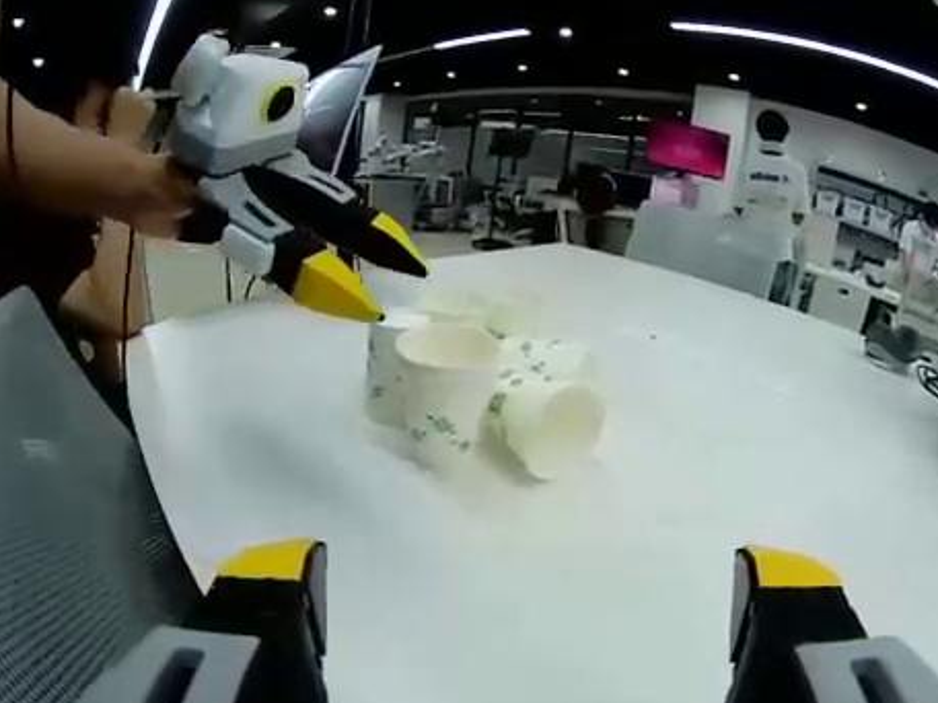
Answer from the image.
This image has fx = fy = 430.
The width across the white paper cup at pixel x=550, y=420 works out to 8.1cm.
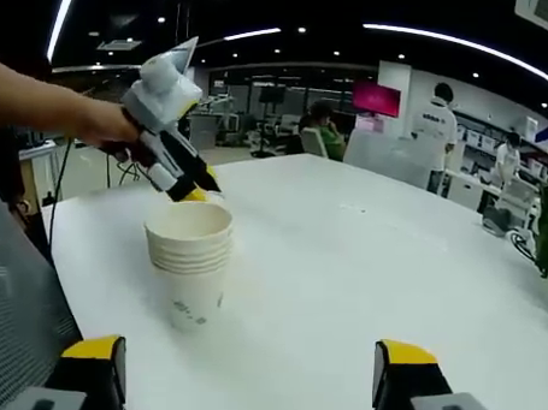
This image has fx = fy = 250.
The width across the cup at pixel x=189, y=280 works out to 5.9cm.
